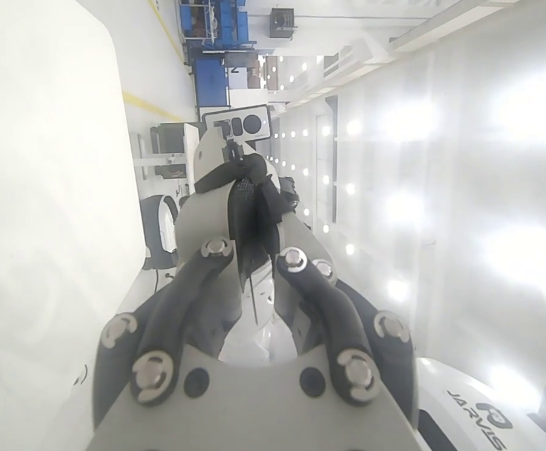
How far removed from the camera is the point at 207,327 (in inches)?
3.47

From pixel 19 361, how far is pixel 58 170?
249 millimetres

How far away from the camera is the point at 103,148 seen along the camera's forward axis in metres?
0.53

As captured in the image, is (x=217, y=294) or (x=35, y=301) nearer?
(x=217, y=294)

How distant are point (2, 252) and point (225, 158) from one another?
0.31 meters

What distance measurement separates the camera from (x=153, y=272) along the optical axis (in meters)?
3.02

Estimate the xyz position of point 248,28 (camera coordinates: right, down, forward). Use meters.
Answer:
(-0.489, -3.915, 4.807)

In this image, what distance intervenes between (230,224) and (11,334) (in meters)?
0.36

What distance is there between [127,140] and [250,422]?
2.477 feet

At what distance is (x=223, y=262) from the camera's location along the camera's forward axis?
0.306ft

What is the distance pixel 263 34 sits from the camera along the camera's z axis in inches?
193.09

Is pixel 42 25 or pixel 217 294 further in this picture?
pixel 42 25

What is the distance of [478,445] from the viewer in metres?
0.35

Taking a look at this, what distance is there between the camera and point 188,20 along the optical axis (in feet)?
15.52

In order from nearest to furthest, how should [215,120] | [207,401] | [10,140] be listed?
[207,401] < [215,120] < [10,140]

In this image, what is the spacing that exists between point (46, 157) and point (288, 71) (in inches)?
290.70

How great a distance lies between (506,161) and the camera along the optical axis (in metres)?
3.63

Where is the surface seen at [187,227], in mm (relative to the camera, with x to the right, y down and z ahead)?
(-36, 0, 111)

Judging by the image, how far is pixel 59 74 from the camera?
386 mm

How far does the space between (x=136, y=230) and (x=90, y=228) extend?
0.23m

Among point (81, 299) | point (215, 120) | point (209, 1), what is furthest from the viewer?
point (209, 1)

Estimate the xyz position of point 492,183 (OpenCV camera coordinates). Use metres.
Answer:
(3.033, -0.622, 3.814)

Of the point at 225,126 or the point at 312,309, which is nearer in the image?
the point at 312,309
